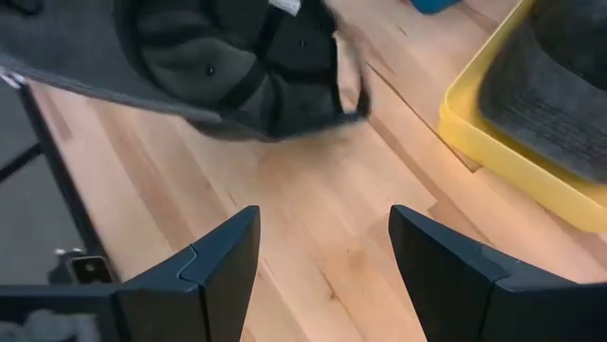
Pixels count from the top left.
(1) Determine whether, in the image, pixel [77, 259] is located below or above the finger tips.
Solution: In the image, pixel [77, 259] is below the finger tips.
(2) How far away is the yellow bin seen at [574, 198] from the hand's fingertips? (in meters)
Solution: It measures 0.264 m.
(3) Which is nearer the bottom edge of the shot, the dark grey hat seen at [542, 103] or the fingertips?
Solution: The fingertips are closer to the bottom edge than the dark grey hat seen at [542, 103].
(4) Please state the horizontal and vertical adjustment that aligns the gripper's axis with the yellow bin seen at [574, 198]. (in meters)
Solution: Move the gripper 0.218 m right and 0.055 m down.
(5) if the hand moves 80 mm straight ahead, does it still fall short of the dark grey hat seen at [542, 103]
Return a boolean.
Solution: true
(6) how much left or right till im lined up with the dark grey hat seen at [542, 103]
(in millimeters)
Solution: Probably 203 mm right.
